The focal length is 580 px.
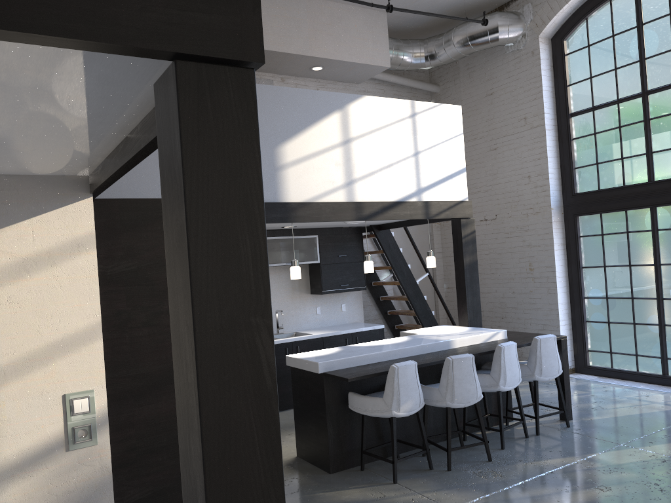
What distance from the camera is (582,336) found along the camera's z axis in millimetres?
8072

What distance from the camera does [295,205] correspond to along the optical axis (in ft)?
18.0

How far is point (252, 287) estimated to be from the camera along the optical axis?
113cm

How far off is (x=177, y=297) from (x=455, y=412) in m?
4.62

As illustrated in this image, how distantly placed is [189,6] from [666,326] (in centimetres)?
755

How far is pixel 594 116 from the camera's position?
7.78m

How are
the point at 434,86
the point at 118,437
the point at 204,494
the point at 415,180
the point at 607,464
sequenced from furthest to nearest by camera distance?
1. the point at 434,86
2. the point at 415,180
3. the point at 607,464
4. the point at 118,437
5. the point at 204,494

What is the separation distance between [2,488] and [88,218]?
122 centimetres

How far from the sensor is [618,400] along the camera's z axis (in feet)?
21.7

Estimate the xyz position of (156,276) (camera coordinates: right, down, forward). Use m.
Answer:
(-0.90, 0.08, 2.93)

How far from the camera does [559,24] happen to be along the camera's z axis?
8017 mm

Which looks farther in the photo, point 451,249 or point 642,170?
point 451,249

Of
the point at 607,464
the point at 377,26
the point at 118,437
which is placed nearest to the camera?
the point at 118,437

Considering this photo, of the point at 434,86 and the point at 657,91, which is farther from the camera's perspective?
the point at 434,86

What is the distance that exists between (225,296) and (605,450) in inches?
195

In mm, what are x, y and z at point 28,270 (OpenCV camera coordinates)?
(-1355, 43, 2564)

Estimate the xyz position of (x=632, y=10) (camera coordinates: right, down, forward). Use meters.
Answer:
(3.71, -3.13, 7.26)

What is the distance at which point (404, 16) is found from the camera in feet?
28.8

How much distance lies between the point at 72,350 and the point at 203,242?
188 centimetres

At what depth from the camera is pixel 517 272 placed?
8644 millimetres

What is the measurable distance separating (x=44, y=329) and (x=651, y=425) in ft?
18.0

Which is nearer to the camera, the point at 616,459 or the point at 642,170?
the point at 616,459

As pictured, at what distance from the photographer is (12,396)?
2.51 m
